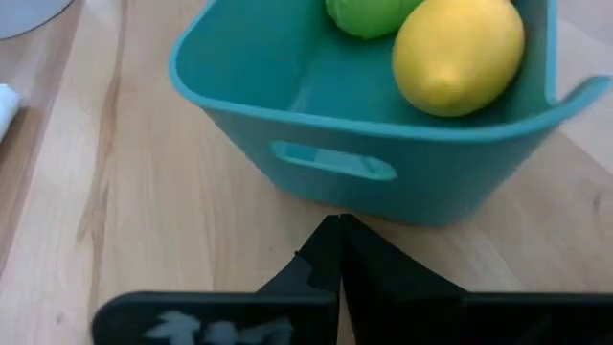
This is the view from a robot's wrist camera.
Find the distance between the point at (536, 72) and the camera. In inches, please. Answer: 3.4 inches.
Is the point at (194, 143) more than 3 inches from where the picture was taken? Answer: Yes.
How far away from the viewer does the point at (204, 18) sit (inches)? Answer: 3.9 inches.
